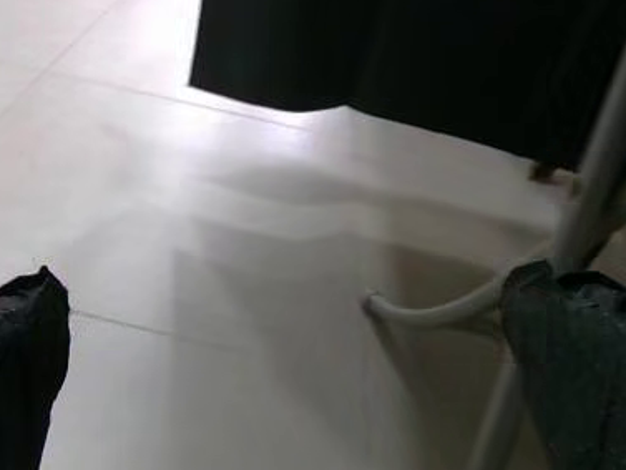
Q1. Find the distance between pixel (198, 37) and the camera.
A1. 74.6 centimetres

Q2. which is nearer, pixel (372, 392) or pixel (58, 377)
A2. pixel (58, 377)

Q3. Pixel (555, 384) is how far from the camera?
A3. 9.1 centimetres

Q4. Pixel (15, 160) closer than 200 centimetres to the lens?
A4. yes

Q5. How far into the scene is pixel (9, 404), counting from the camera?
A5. 7.4 centimetres

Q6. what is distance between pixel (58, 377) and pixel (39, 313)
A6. 1.4 centimetres

